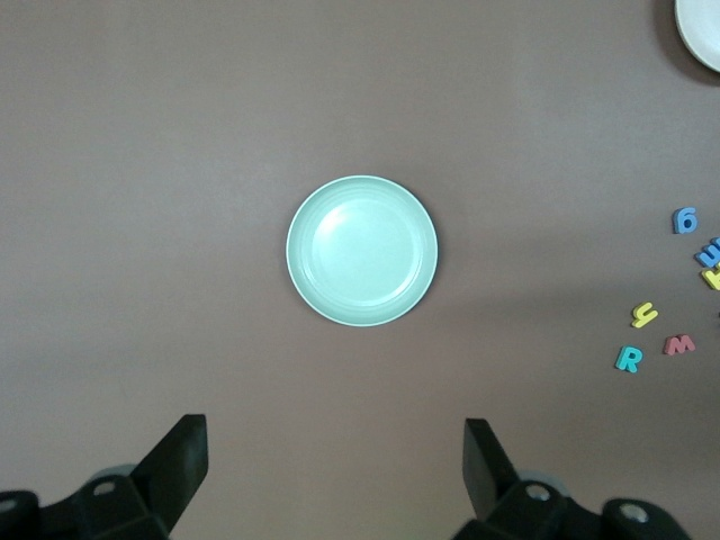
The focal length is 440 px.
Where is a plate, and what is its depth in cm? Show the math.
Pixel: (361, 253)
Edges: (287, 250), (437, 250)
Span in the image = 437 - 287 = 150 px
Actual span ~ 19.8 cm
Distance = focal length * actual span / span in the image = 440 * 19.8 / 150 = 58.1 cm
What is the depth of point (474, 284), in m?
0.60
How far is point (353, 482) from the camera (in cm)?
65.2
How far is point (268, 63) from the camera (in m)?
0.57
